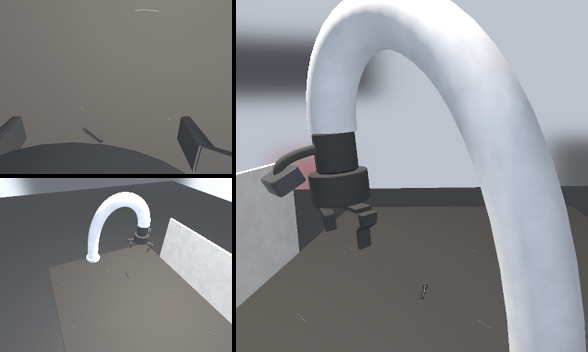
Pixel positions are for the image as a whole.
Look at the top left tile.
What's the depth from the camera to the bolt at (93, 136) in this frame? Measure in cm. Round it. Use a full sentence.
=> The bolt at (93, 136) has a depth from the camera of 27 centimeters.
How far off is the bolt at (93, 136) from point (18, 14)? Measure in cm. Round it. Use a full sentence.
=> The Euclidean distance from point (18, 14) to the bolt at (93, 136) measures 19 centimeters.
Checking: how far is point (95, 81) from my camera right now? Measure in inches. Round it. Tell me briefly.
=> The distance between the lens and point (95, 81) is 9 inches.
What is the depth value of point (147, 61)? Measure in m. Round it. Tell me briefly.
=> Looking through the camera, point (147, 61) is about 0.22 meters away.
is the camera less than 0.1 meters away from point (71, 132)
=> No.
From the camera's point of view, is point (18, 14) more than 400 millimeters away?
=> No.
